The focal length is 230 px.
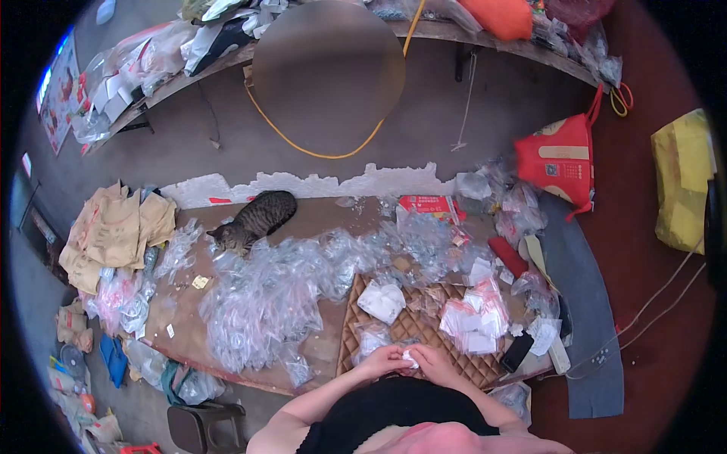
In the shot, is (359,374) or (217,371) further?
(217,371)

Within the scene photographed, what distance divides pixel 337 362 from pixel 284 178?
83.8 centimetres

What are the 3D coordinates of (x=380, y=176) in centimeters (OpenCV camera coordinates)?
(5.9, -25.2, 102.2)

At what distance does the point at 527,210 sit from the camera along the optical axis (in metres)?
0.786

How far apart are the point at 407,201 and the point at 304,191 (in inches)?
19.18

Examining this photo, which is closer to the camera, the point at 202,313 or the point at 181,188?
the point at 202,313

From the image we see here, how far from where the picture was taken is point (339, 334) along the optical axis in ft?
2.345

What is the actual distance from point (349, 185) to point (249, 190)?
529mm

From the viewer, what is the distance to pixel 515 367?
0.578 m

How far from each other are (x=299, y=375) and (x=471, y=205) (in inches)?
37.18

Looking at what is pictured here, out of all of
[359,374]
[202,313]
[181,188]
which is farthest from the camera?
[181,188]

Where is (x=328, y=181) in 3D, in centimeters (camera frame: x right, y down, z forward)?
(-18.0, -23.5, 105.6)

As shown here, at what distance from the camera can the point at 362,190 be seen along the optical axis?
1090 millimetres

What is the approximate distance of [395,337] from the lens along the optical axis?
71.7cm

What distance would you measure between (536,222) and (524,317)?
1.263 ft

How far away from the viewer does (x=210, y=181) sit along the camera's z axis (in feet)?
3.388

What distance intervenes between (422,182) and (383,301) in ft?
1.898

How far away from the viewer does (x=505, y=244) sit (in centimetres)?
86.6

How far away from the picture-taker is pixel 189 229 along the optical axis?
3.511 feet

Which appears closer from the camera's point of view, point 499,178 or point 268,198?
point 499,178

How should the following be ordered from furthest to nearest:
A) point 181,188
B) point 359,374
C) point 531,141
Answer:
point 181,188
point 531,141
point 359,374

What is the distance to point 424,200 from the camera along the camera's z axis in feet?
3.496

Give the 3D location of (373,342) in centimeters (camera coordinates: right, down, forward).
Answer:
(1.6, 32.9, 64.1)
